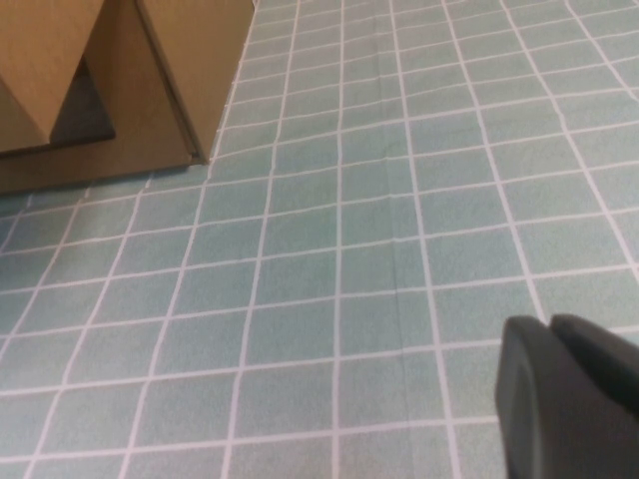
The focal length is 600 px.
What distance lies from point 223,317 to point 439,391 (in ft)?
0.36

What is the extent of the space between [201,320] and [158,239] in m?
0.08

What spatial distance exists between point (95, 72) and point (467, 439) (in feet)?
0.93

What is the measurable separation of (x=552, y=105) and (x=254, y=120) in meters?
0.20

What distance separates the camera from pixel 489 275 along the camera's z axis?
0.28 m

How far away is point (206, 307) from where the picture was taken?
0.977ft

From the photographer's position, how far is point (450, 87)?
0.42 metres

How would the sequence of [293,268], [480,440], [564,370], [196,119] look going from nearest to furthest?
1. [564,370]
2. [480,440]
3. [293,268]
4. [196,119]

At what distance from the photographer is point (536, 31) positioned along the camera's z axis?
455mm

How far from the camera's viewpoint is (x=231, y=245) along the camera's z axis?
0.33 meters

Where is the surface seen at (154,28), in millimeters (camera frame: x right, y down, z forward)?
(-89, -124, 345)

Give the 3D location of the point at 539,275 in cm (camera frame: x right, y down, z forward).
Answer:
(10.2, 1.3, 27.3)

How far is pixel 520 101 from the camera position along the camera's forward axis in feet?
1.27

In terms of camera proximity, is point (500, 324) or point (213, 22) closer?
point (500, 324)

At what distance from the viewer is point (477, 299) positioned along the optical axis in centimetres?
26.8

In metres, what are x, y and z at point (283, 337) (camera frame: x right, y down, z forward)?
(-0.013, 0.042, 0.273)

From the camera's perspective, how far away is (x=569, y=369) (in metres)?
0.09

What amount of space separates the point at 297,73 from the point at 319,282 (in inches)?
9.47

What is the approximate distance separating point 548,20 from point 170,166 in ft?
1.00

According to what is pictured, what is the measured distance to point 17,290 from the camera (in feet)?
1.11

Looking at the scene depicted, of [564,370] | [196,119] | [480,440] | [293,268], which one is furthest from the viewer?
[196,119]

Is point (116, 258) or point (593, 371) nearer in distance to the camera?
point (593, 371)
